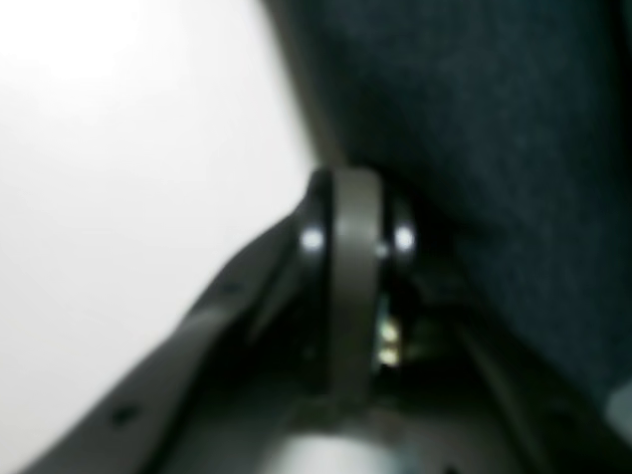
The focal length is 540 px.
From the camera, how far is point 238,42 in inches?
4.20

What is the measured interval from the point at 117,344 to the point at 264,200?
0.038 metres

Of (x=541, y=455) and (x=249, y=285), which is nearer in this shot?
(x=541, y=455)

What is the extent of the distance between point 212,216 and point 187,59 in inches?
1.18

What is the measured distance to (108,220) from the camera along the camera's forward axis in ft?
0.329

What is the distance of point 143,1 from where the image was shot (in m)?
0.101

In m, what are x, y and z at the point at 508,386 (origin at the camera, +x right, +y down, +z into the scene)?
(0.024, 0.019, 0.065)

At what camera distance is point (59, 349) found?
98 millimetres

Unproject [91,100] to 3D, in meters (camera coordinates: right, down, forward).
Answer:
(-0.040, -0.024, 0.099)

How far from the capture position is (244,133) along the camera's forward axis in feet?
0.353

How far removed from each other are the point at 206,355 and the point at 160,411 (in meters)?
0.011

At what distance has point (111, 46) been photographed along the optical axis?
0.100m

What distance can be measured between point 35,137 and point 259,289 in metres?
0.048

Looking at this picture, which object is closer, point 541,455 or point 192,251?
point 541,455

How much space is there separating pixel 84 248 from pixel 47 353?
0.019 metres

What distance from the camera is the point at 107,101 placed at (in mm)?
100

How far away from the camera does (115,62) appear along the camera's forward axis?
10.0cm

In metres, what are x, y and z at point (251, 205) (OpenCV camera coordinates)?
(-0.013, -0.006, 0.108)

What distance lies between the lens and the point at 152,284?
0.103m

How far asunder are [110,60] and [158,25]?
0.43 inches
